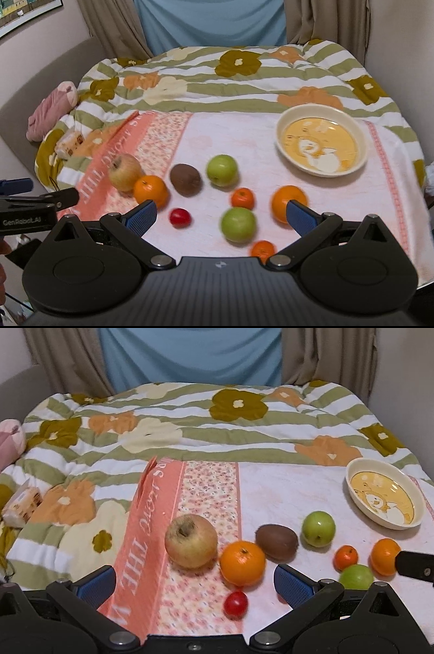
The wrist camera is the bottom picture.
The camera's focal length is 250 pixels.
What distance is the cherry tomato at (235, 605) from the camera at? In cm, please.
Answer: 28.1 centimetres.
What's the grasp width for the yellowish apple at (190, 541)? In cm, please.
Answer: Something like 7.0 centimetres.
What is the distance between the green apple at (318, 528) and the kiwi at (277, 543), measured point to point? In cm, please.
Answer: Around 6.6 centimetres.
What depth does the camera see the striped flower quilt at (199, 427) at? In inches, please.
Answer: Somewhere near 37.7 inches.
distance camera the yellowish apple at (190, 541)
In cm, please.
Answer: About 31.1 centimetres from the camera.
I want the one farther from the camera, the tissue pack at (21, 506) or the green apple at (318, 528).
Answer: The tissue pack is deeper.
